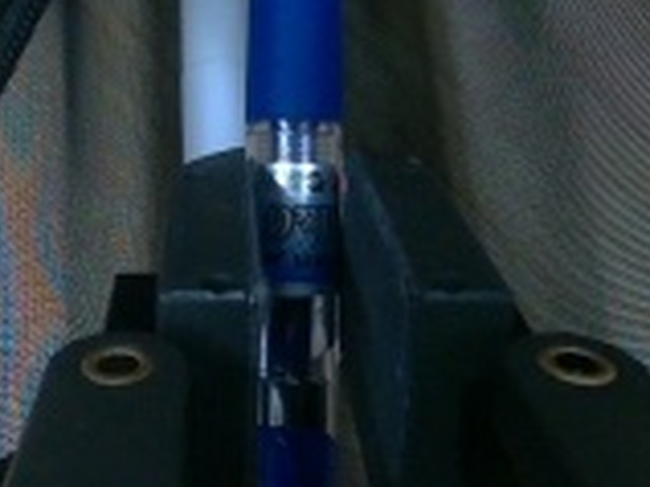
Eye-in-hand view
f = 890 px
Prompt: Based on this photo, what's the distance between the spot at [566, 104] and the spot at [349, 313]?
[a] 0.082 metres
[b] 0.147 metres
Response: a

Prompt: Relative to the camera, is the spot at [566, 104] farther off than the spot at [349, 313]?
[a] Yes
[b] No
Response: a

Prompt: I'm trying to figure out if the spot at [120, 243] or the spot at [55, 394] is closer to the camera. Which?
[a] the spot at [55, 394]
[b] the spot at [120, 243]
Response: a

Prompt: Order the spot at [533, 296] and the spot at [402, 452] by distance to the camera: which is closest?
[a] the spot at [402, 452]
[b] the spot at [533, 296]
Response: a

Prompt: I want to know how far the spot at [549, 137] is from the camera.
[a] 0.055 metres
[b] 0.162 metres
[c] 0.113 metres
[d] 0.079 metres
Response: b

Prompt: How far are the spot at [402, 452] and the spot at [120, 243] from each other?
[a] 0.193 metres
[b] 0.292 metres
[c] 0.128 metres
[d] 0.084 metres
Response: d

